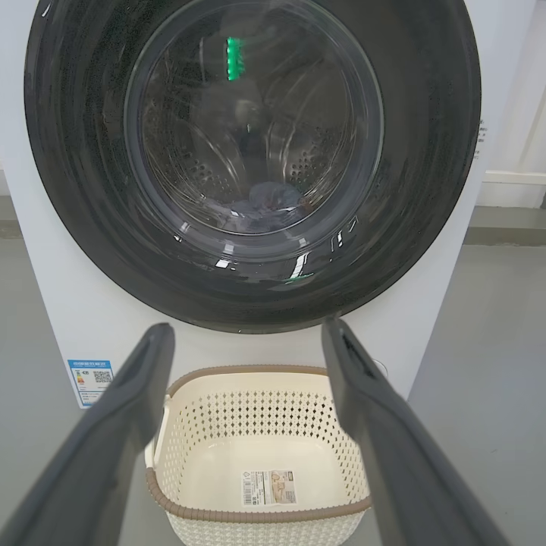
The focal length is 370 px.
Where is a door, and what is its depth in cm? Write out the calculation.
Position in the image: (78, 152)
Endpoints: (37, 166), (470, 166)
Span in pixels = 470 - 37 = 433 px
Physical span ≈ 47.2 cm
Distance = focal length · physical span / span in pixels = 370 · 47.2 / 433 = 40.3 cm
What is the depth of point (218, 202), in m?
0.489
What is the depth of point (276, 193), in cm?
48.5
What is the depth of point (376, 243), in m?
0.449
